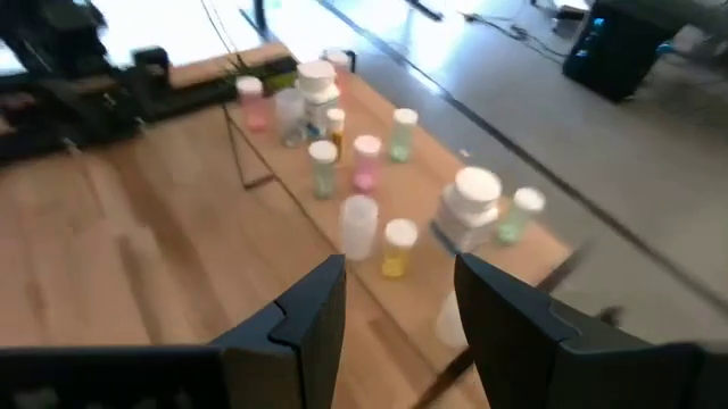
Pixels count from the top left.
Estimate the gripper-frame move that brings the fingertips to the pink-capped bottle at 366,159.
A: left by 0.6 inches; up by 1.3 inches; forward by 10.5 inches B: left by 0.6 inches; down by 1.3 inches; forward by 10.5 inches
B
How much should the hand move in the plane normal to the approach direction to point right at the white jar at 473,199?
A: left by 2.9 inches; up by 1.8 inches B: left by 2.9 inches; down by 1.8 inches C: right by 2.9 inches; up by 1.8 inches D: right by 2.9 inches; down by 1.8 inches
D
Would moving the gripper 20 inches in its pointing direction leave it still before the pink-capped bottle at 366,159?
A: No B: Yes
A
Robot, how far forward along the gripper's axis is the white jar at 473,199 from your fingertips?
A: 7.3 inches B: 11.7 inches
A
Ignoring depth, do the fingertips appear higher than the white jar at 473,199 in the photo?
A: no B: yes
A
